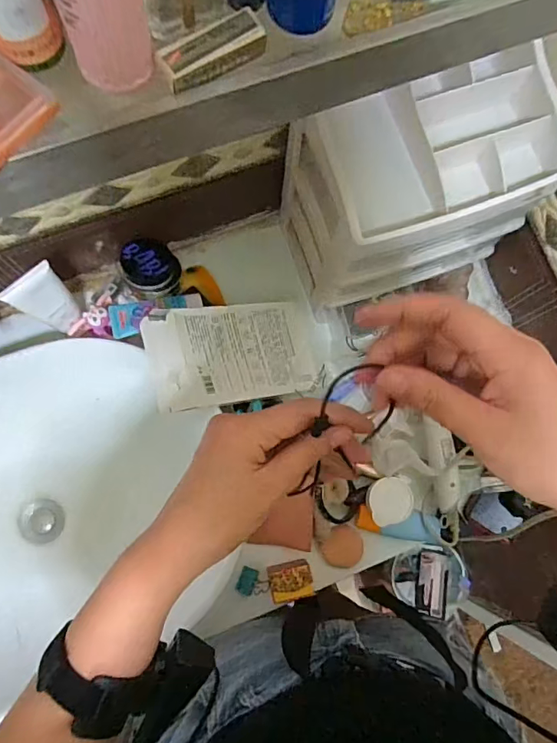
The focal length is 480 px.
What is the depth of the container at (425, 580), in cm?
124.1
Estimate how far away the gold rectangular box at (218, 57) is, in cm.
27.9
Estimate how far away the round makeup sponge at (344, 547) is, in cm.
63.5
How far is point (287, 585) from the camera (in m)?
0.584
